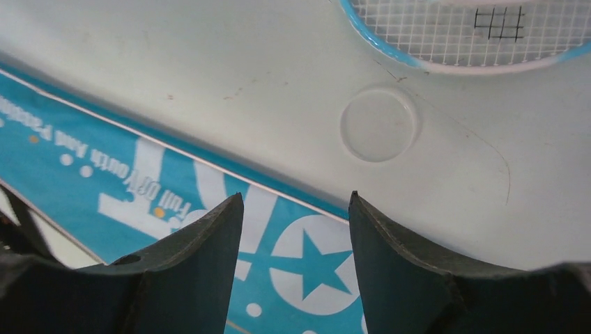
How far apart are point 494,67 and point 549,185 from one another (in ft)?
0.363

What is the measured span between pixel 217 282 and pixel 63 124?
28.7 cm

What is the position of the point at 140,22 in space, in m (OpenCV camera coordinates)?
(-0.148, -0.136, 0.280)

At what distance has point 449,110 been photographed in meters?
0.250

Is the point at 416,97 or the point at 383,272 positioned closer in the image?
the point at 383,272

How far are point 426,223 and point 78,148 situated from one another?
34.3cm

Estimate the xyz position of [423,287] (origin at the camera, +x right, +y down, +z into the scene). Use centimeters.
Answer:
(2.6, 2.5, 6.3)

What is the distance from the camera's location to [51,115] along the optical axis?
0.290 meters

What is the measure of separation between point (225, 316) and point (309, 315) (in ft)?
0.670

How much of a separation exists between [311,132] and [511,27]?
17.5cm

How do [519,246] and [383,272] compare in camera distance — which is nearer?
[383,272]

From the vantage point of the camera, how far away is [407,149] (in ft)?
0.857

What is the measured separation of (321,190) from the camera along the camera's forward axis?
28.1 cm

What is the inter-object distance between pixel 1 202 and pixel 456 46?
50.7 cm

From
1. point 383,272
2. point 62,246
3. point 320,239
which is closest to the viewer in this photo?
point 383,272

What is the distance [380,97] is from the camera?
0.842 feet

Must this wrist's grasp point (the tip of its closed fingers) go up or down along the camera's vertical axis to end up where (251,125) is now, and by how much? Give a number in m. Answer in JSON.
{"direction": "up", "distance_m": 0.056}

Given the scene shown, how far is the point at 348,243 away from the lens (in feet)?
0.885

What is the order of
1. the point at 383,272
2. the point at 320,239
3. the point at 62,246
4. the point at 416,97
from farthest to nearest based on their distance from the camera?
the point at 62,246, the point at 320,239, the point at 416,97, the point at 383,272

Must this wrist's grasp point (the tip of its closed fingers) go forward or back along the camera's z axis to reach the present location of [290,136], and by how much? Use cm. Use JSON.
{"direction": "forward", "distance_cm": 12.7}

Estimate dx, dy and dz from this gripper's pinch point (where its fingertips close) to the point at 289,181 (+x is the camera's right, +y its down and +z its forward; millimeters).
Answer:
(-6, -4, 135)

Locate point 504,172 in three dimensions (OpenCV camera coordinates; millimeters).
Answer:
(175, 5, 252)

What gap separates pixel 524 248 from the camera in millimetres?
261

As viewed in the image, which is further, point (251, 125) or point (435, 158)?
point (251, 125)

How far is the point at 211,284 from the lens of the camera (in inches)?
3.79

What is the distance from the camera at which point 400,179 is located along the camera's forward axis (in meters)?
0.267

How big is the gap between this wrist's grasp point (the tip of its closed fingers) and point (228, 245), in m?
0.043
